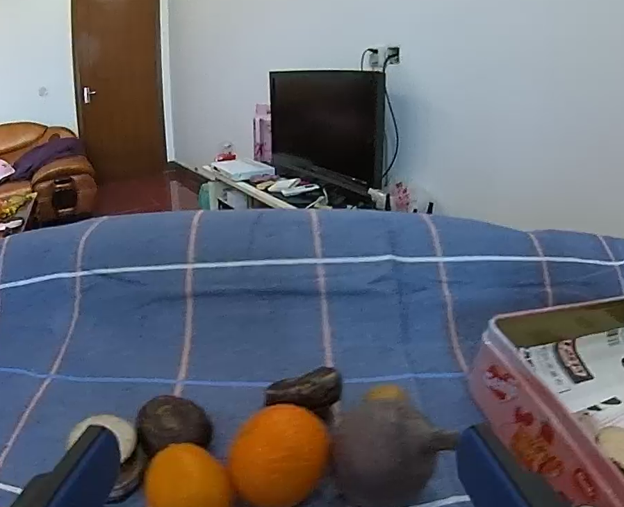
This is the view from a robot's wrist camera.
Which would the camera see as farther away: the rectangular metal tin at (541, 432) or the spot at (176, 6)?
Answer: the spot at (176, 6)
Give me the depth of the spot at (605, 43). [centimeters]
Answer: approximately 84.1cm
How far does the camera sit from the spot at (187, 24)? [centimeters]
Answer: approximately 324.0cm
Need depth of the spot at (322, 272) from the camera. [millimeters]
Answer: approximately 290mm
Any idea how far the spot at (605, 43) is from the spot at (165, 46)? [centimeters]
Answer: approximately 397.5cm
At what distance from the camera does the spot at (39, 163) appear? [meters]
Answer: approximately 2.778m
